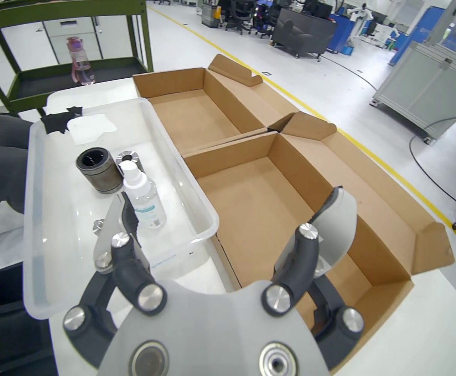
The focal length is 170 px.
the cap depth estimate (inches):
7.8
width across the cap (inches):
1.0
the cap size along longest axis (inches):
1.8
